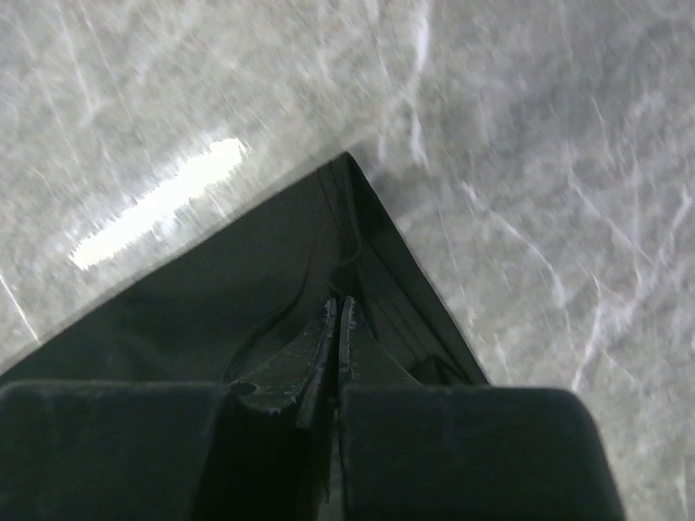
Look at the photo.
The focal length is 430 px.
Question: Please report the distance between the lens and point (78, 37).
Answer: 7 inches

Question: Point (224, 192) — depth?
Answer: 8 inches

Question: How far from the camera would you say point (666, 119) is?
Answer: 7 inches

Question: Camera distance of point (564, 86)?
Answer: 7 inches

Question: I'd like the distance from the camera to point (329, 169).
Answer: 8 inches

Question: Distance between point (666, 119) and point (564, 86) please
Answer: 2 inches

Question: Let me check the distance from point (187, 112) to point (329, 169).
Answer: 3 inches

